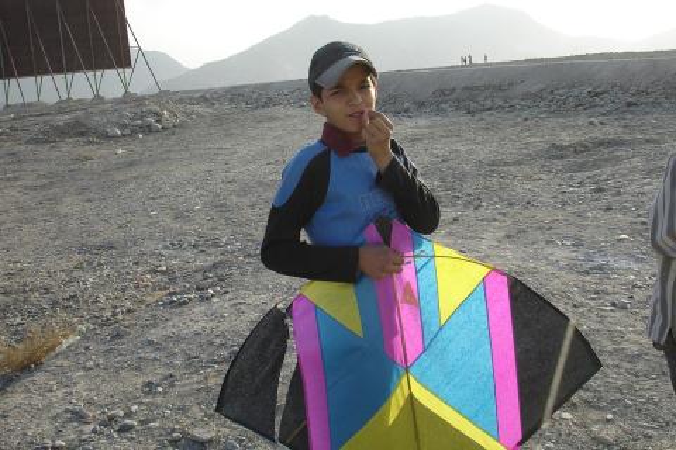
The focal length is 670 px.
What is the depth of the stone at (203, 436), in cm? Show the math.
Edges: (188, 431), (215, 436)
Actual span ≈ 15.0 cm
Span in pixels = √((215 − 188)² + (436 − 431)²) = 27 px
Depth = focal length × actual span / span in pixels = 670 × 15.0 / 27 = 372.2 cm
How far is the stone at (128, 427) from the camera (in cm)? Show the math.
Edges: (117, 427), (137, 425)
Actual span ≈ 11.3 cm
Span in pixels = √((137 − 117)² + (427 − 425)²) = 20 px
Depth = focal length × actual span / span in pixels = 670 × 11.3 / 20 = 378.6 cm
